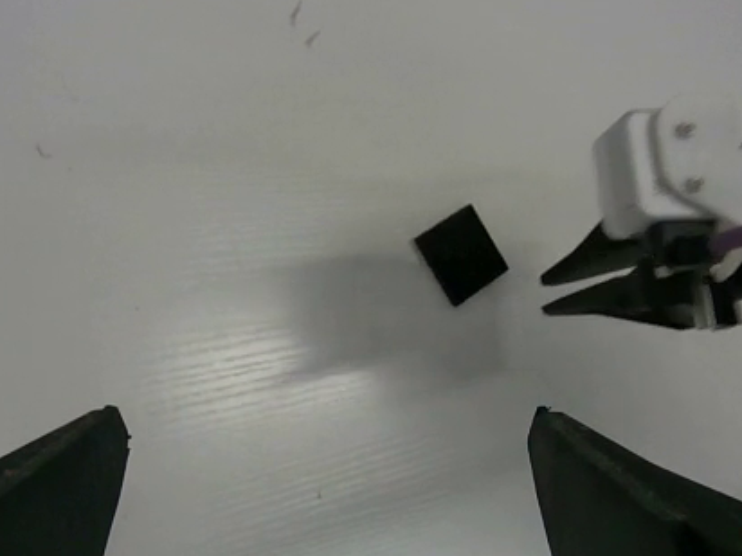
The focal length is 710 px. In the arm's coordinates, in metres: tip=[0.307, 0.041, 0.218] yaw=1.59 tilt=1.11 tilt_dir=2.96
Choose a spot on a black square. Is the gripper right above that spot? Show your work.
Black square: pixel (460, 254)
Spot straight below the gripper: (175, 462)
Offset right in the image ~ 0.164 m
Offset up in the image ~ 0.126 m
Image right, in the arm's axes = (cos(yaw), sin(yaw)) = (cos(1.59), sin(1.59)) = (-0.019, 1.000)
Image up, in the arm's axes = (-sin(yaw), cos(yaw)) = (-1.000, -0.019)
Move = offset right * image right + offset up * image up = 0.164 * (-0.019, 1.000) + 0.126 * (-1.000, -0.019) = (-0.129, 0.162) m
Goal = tip + move = (0.307, 0.041) + (-0.129, 0.162) = (0.178, 0.203) m
Length of the move = sqrt((-0.129)**2 + 0.162**2) = 0.207 m
Lined up (within 0.02 m)? 0.207 >= 0.02, so no
